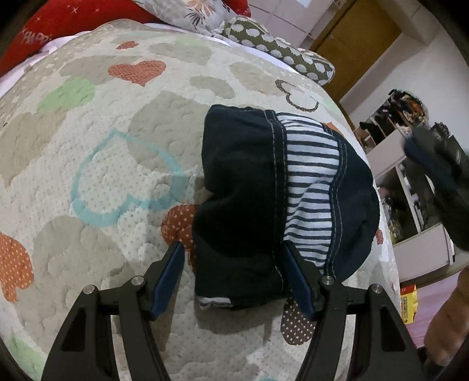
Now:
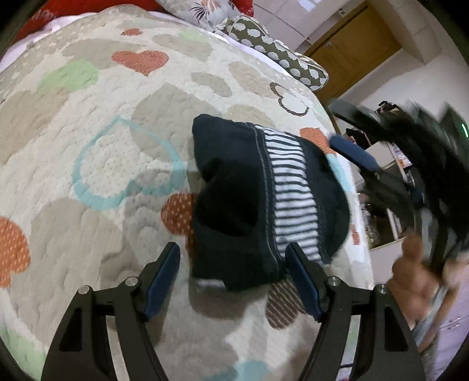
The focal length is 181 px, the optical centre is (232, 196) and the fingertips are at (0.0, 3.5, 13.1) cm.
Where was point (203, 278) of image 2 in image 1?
[207, 297]
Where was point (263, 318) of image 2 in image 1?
[278, 334]
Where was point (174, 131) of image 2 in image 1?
[173, 138]
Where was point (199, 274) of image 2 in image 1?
[203, 293]
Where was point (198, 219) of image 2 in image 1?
[201, 231]
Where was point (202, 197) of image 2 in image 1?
[206, 207]
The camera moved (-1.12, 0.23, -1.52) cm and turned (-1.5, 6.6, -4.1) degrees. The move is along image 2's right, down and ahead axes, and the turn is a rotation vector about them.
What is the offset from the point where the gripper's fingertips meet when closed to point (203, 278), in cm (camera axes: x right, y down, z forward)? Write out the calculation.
Same point in image 1: (207, 297)
Lens distortion: significant, but it mostly cancels in the depth
With the camera's turn undone = (207, 297) rotated by (1.5, -6.6, 4.1) degrees = (179, 291)
Parallax in x = 179 − 203 = -24 px
Pixels from centre = 179 − 232 = -53 px
Depth = (focal length × move right − pixels from centre × move ahead) ÷ parallax = (181 × (-1.12) − (-53) × (-1.52)) ÷ (-24) = (-202.72 − 80.56) ÷ (-24) = -283.28 ÷ (-24) = 11.8 cm
Right of the camera ≈ -2.1 cm
Down from the camera ≈ 5.8 cm
Offset = (right, down, depth) − fingertips = (-2.1, 5.8, 11.8) − (0.0, 3.5, 13.1) = (-2.1, 2.3, -1.3) cm
Between the fingers? no
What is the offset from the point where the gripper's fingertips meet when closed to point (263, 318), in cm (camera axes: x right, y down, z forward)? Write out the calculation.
Same point in image 1: (278, 334)
Lens distortion: too large to triangulate
Depth by eye ≈ 13.0 cm
Right of the camera ≈ 2.7 cm
Down from the camera ≈ 10.6 cm
Offset = (right, down, depth) − fingertips = (2.7, 10.6, 13.0) − (0.0, 3.5, 13.1) = (2.7, 7.1, -0.1) cm
Between the fingers? no
